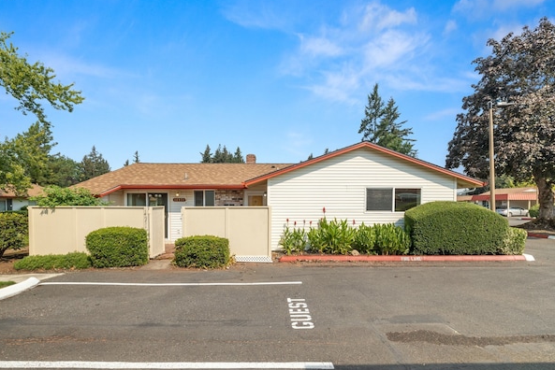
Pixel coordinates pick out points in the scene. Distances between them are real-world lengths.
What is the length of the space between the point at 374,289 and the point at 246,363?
14.0 ft

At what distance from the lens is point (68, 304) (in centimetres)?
591

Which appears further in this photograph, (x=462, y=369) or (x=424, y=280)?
(x=424, y=280)

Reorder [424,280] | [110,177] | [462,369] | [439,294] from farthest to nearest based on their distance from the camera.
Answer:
[110,177]
[424,280]
[439,294]
[462,369]

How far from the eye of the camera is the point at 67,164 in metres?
58.1

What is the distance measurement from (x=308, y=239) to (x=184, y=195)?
22.1 feet

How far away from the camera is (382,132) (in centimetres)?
5287

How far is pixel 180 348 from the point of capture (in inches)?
162

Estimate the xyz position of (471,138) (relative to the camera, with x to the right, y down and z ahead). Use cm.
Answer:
(1250, -298, 2055)

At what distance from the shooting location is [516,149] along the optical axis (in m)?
16.9

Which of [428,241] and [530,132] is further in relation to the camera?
[530,132]

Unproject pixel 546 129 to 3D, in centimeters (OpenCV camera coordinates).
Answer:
(1423, -295, 1696)

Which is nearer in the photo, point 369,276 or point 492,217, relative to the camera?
point 369,276

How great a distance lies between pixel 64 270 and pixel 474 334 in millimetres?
9919

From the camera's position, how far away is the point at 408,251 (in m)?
10.8

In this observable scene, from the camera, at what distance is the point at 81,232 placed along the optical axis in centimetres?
1000

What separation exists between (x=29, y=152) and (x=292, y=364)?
13202 mm

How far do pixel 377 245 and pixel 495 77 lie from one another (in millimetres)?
16339

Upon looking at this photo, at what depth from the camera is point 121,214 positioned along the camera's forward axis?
10095 mm

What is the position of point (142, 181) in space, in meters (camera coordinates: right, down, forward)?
(-6.45, -0.15, 14.84)

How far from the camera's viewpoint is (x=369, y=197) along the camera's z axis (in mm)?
12161

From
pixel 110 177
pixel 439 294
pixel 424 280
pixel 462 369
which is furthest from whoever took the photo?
pixel 110 177

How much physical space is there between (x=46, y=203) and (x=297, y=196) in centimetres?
855
